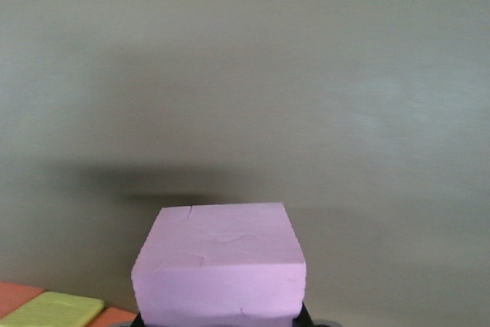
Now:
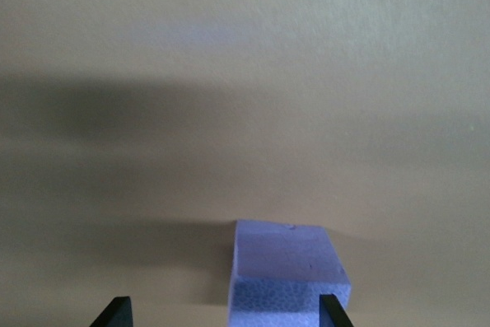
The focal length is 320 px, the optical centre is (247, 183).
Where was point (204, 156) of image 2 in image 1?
out of view
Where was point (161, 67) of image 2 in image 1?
[459, 295]
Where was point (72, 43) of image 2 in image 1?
[405, 279]
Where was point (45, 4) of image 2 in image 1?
[395, 259]
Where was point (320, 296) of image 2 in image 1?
on the gripper
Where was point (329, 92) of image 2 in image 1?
out of view
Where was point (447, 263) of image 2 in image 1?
out of view
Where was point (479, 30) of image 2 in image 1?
out of view
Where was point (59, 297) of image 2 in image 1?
out of view
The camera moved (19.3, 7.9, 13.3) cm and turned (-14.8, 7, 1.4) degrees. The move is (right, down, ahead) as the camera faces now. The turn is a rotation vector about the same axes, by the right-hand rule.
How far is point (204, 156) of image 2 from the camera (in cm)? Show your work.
Match in image 1: out of view, so can't triangulate
Depth by eye ~ 18.9 cm
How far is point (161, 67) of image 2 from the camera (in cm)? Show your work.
Match in image 1: (459, 295)
Lens distortion: small
Corrected for the turn = (459, 295) rotated by (14.8, -7, -1.4) degrees = (399, 200)
Disparity in x = 399 - 161 = 238 px
Pixels from centre = 399 - 247 = 152 px
Depth = (focal length * move right - pixels from centre * move ahead) / disparity = (320 * 19.3 - 152 * 13.3) / 238 = (6176 - 2021.6) / 238 = 4154.4 / 238 = 17.5 cm
